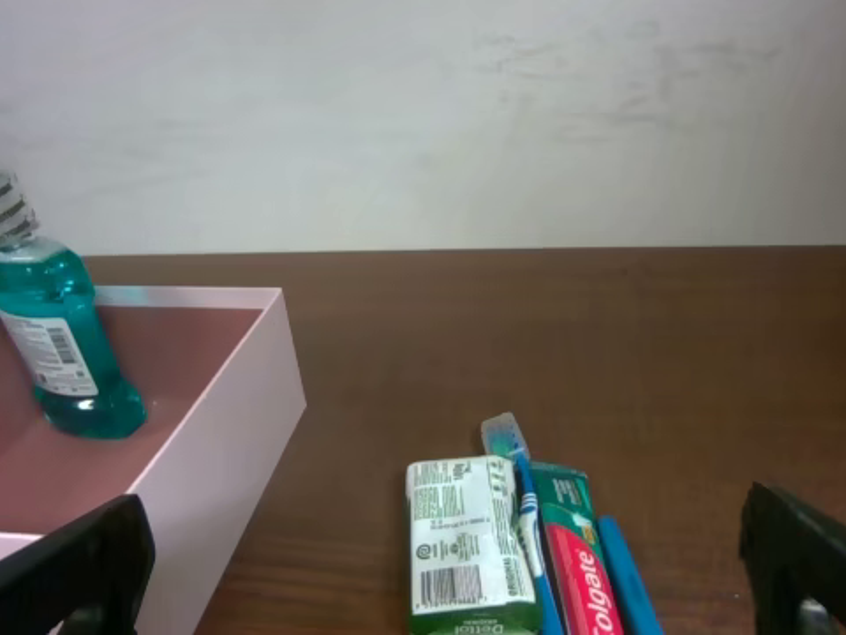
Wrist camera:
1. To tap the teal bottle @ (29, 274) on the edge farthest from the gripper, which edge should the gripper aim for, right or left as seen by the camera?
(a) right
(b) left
(b) left
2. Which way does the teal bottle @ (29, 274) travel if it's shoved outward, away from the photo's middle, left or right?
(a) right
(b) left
(b) left
